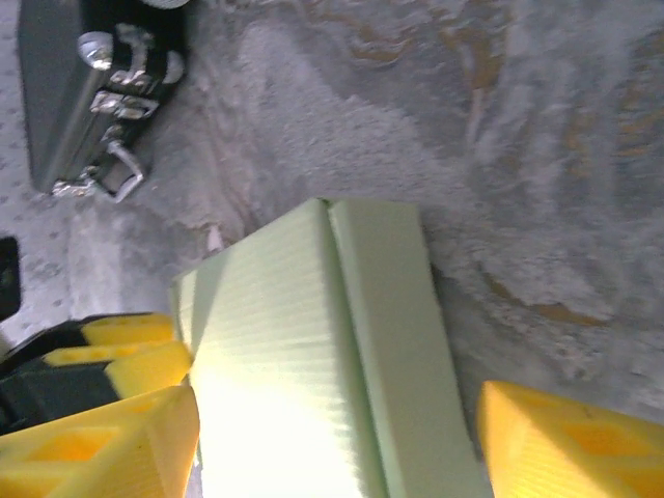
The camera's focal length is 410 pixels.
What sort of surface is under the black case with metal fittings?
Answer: A mottled grey, stone-like surface
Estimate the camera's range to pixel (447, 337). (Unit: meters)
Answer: 0.145
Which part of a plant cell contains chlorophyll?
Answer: The chloroplasts
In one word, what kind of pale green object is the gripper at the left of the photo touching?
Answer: Box
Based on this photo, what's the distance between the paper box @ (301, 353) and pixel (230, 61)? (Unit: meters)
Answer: 0.195
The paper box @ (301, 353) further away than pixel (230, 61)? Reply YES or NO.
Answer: NO
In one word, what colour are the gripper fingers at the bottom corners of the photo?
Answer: Yellow
